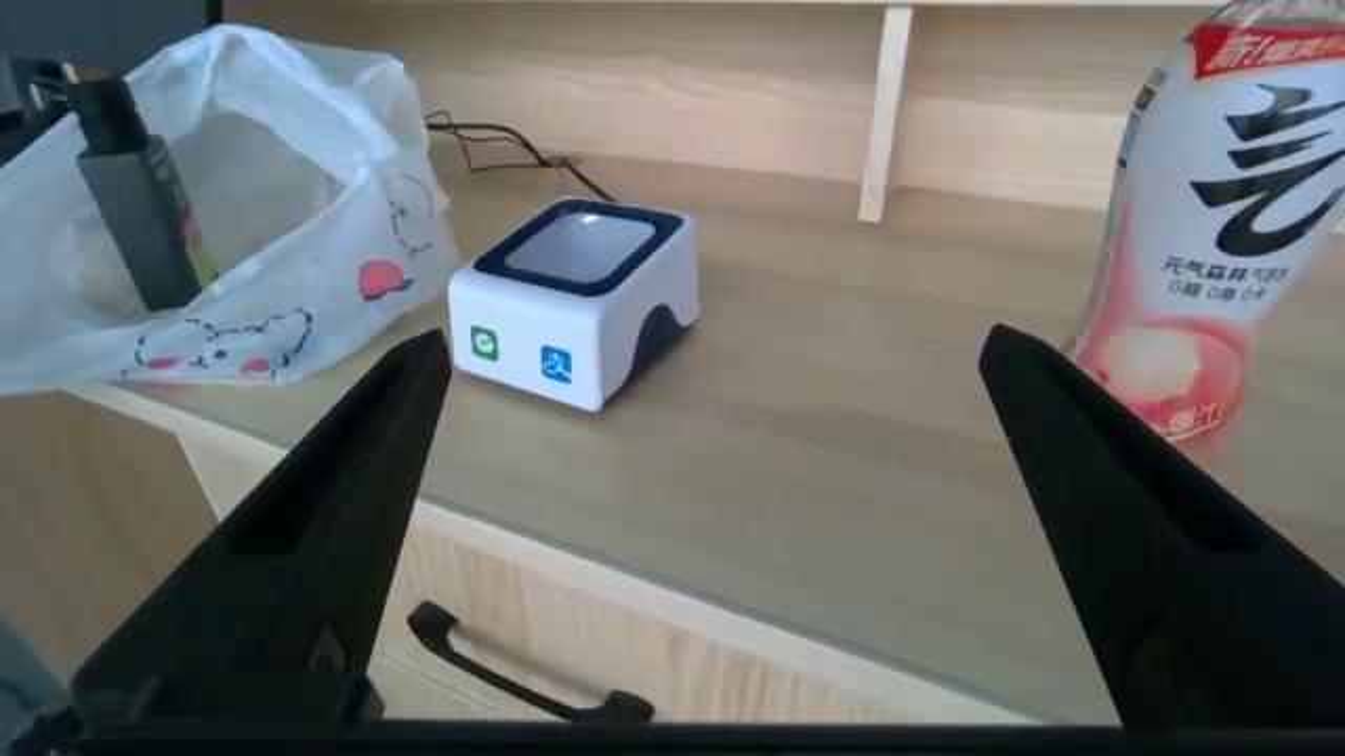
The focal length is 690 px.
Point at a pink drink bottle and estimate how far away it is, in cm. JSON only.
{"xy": [1232, 211], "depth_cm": 21.3}
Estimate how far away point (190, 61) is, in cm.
49.1
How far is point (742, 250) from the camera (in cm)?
52.0
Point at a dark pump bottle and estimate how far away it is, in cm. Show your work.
Position in the image: (129, 179)
Edges: (99, 207), (177, 171)
Apparent size = √((177 - 99)² + (207 - 171)²) = 86 px
Actual size ≈ 5.0 cm
Depth = focal length · actual size / apparent size = 690 · 5.0 / 86 = 40.1 cm
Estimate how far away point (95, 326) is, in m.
0.40
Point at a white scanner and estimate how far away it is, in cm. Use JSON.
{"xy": [572, 301], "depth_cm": 32.3}
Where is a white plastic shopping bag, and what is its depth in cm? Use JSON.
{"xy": [276, 274], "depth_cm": 38.9}
